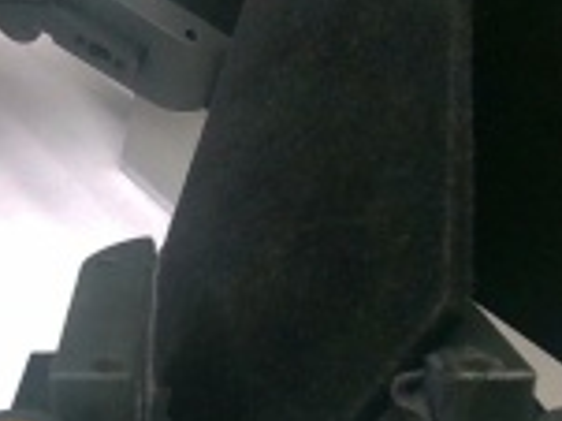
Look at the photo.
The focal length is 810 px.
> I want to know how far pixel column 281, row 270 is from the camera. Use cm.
8.6 cm.
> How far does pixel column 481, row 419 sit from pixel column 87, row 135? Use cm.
19.1 cm.
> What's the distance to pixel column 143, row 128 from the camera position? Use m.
0.221 m.
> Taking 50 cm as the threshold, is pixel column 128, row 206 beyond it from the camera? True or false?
False.
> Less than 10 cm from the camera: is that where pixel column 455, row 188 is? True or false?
True.
